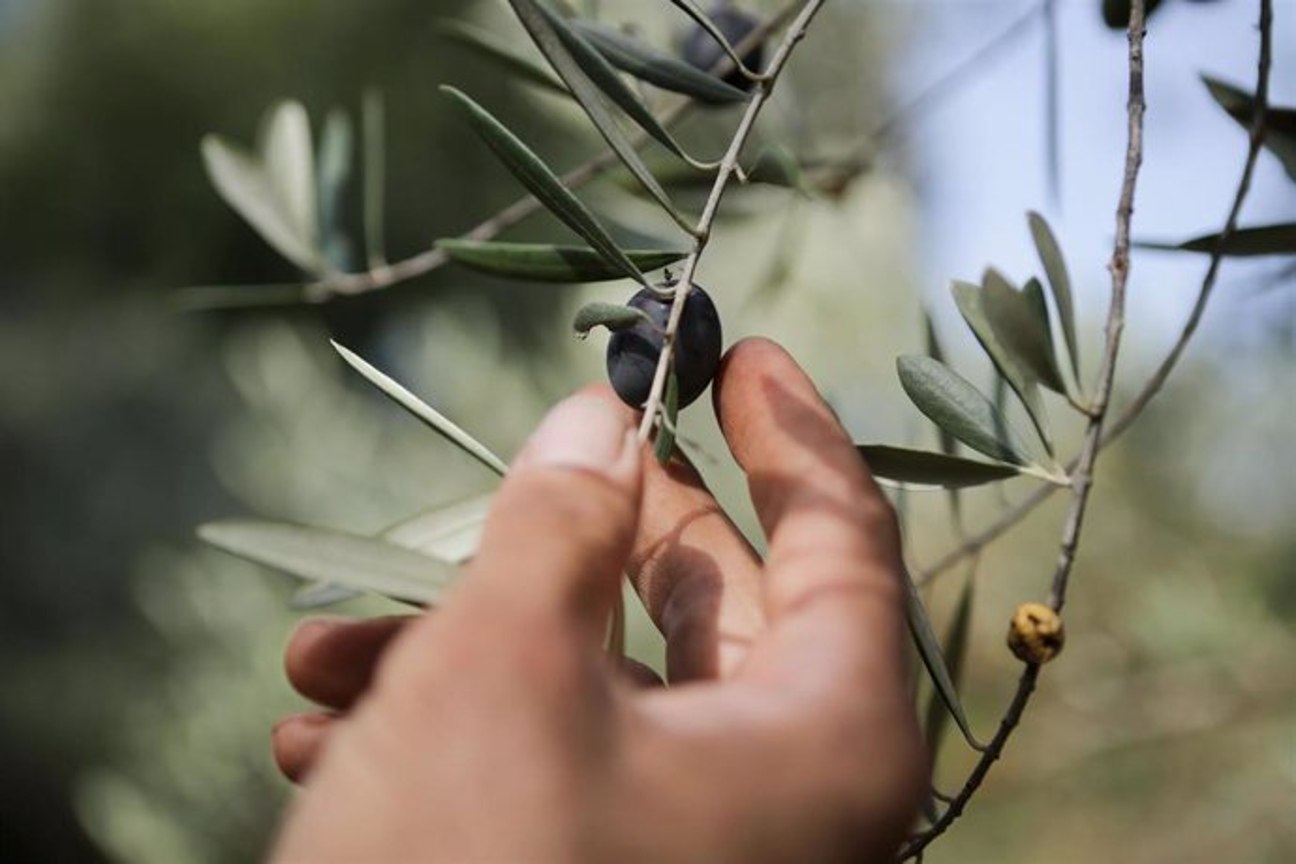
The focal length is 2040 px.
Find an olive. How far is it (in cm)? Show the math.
Pixel: (650, 340)
Edge pixels: (613, 384), (718, 312)
Size in the image = √((718 - 613)² + (384 - 312)²) = 127 px
Real size ≈ 2.2 cm
Depth = focal length × real size / size in the image = 2040 × 2.2 / 127 = 35.3 cm
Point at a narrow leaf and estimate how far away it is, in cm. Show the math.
Pixel: (335, 558)
Edge pixels: (198, 530), (451, 583)
Size in the image = √((451 - 198)² + (583 - 530)²) = 258 px
Real size ≈ 3.7 cm
Depth = focal length × real size / size in the image = 2040 × 3.7 / 258 = 29.3 cm
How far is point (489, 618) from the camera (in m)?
0.252
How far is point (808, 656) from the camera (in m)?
0.269
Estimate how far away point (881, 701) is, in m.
0.269
